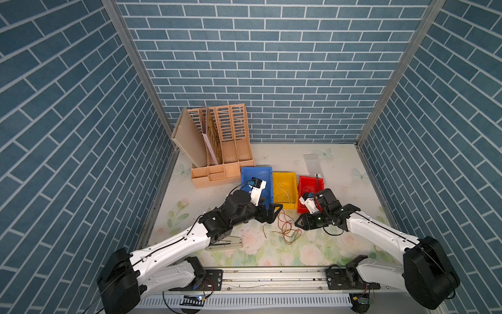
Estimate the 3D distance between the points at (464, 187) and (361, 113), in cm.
60.5
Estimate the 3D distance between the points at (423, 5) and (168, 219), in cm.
138.1
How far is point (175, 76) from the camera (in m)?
0.933
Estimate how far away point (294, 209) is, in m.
0.939
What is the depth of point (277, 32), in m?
0.789
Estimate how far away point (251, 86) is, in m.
0.974
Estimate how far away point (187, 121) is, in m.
1.023
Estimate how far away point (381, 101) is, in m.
1.018
